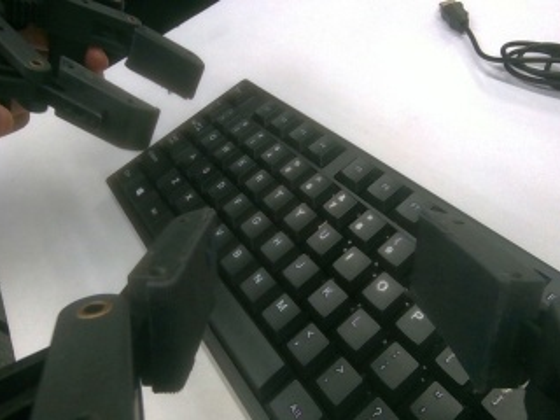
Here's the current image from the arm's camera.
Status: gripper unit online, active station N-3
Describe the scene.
A black keyboard lies at an angle on a white surface, with gripper jaws in the foreground on both sides. Another dark gripper reaches in at the top left, with a bit of a person's fingers visible beside it. A coiled black cable with a plug sits at the top right.
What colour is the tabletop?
The tabletop is white.
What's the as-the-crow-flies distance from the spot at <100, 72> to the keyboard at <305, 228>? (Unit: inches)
5.7 in
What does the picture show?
It shows a keyboard on a white surface with two dark grippers around it and a coiled cable nearby.
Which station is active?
Station N-3
